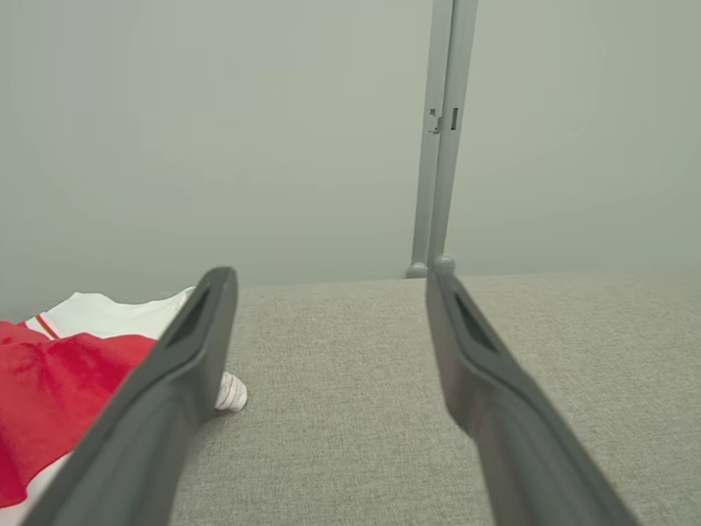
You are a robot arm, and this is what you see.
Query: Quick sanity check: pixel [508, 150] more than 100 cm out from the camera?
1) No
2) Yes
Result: 1) No
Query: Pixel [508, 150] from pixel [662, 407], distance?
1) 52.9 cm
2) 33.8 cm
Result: 1) 52.9 cm
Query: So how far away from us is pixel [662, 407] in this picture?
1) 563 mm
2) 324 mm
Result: 2) 324 mm
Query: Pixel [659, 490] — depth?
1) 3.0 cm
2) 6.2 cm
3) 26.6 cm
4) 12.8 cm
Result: 3) 26.6 cm
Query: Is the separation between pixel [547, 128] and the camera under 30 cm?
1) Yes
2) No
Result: 2) No
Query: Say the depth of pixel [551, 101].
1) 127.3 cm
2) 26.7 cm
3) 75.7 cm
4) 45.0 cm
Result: 3) 75.7 cm
